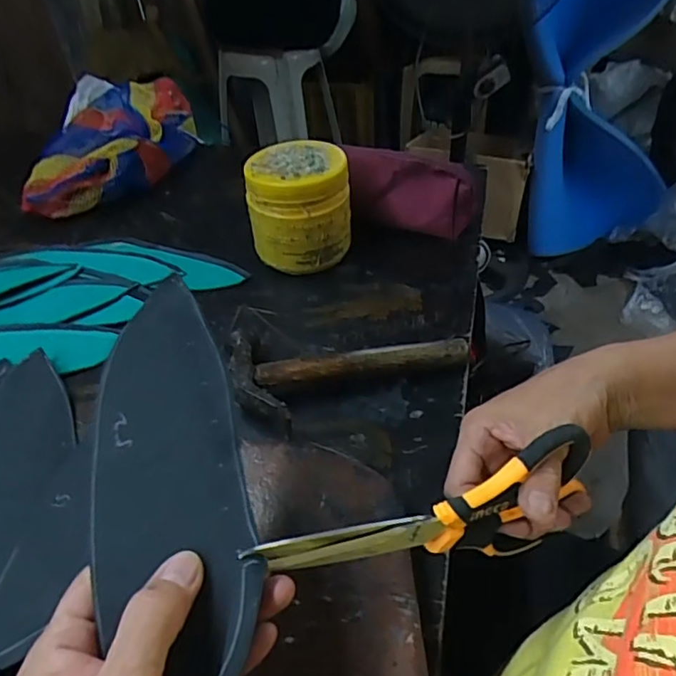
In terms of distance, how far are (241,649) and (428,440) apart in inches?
8.64

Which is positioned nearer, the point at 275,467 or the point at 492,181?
the point at 275,467

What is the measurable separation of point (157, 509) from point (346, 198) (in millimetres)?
355

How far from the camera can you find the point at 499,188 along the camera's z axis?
151.5 cm

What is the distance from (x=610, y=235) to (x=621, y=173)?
0.556 ft

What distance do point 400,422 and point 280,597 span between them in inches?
8.10

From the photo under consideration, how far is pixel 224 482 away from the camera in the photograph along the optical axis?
0.26 metres

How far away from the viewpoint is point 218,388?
28.4 cm

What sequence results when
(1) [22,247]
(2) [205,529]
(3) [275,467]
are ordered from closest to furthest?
(2) [205,529] < (3) [275,467] < (1) [22,247]

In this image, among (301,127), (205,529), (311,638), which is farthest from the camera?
(301,127)

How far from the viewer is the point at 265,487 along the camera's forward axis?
1.217 ft

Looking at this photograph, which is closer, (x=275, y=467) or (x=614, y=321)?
(x=275, y=467)

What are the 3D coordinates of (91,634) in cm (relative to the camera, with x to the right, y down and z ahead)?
(-9.5, 11.4, 22.1)

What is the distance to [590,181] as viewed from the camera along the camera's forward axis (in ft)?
5.12

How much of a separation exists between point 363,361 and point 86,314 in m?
0.27

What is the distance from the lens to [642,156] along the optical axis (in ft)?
5.23

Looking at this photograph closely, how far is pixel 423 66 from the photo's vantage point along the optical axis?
176.7cm

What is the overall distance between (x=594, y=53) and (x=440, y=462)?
134.8 cm

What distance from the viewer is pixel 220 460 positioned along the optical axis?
0.26 metres

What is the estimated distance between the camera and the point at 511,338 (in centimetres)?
117.2

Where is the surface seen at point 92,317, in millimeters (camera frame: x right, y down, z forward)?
(-221, -18, 522)

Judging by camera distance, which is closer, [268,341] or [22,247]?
[268,341]

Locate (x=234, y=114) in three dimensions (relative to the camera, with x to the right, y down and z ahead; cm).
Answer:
(-39.0, -84.3, 217.9)
